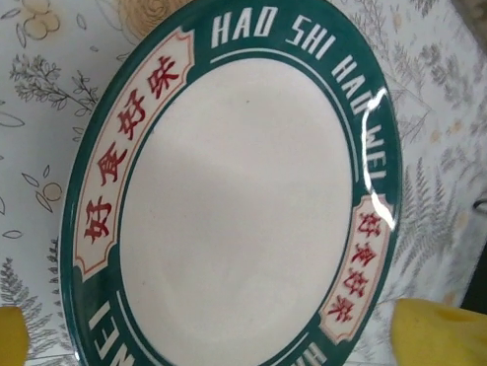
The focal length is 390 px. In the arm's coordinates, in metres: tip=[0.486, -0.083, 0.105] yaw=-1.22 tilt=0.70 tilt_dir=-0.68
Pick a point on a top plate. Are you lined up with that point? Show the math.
Top plate: at (231, 210)
Where the gripper would land, going straight down: (111, 261)
Offset right in the image ~ 0.067 m
Offset up in the image ~ 0.008 m
Image right, in the arm's axes = (cos(yaw), sin(yaw)) = (cos(-1.22), sin(-1.22)) = (0.344, -0.939)
Image up, in the arm's axes = (-sin(yaw), cos(yaw)) = (0.939, 0.344)
Move = offset right * image right + offset up * image up = 0.067 * (0.344, -0.939) + 0.008 * (0.939, 0.344) = (0.031, -0.060) m
Target = tip + move = (0.486, -0.083) + (0.031, -0.060) = (0.517, -0.143) m
Length of the move = sqrt(0.031**2 + (-0.060)**2) = 0.068 m
Lined up (within 0.02 m)? 0.068 >= 0.02, so no
